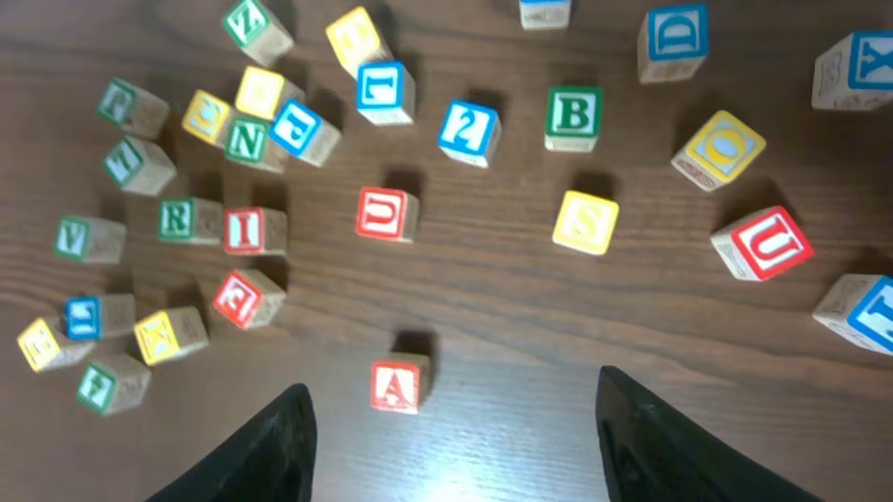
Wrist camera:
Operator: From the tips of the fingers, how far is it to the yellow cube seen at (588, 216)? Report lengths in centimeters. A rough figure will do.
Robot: The gap is 19 centimeters.
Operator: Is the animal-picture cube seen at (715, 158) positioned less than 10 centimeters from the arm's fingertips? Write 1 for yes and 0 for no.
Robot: 0
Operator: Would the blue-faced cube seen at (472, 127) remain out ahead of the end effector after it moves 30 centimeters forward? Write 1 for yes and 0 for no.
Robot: 0
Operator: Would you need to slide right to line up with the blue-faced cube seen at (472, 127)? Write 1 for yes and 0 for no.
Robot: 1
